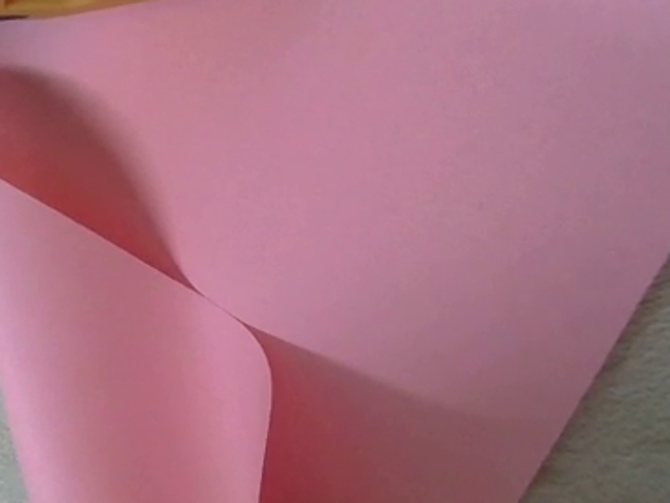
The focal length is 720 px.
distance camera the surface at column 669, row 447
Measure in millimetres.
It's roughly 71 mm from the lens.

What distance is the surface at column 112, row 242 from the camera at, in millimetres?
That's 98 mm.

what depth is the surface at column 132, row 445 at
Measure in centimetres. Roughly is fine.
The depth is 10 cm.

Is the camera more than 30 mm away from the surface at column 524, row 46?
Yes

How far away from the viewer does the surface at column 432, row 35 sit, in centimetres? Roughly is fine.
8 cm, roughly.

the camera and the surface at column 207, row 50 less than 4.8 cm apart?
No

